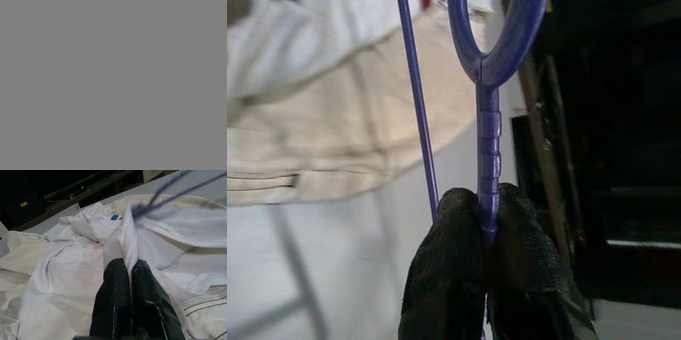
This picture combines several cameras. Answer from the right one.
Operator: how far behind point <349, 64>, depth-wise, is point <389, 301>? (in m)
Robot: 0.033 metres
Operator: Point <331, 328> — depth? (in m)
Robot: 0.175 metres
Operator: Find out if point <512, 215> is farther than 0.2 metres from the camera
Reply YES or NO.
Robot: NO
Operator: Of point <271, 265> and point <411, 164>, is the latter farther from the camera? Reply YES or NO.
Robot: YES
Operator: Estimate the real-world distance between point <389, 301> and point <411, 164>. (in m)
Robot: 0.107 metres
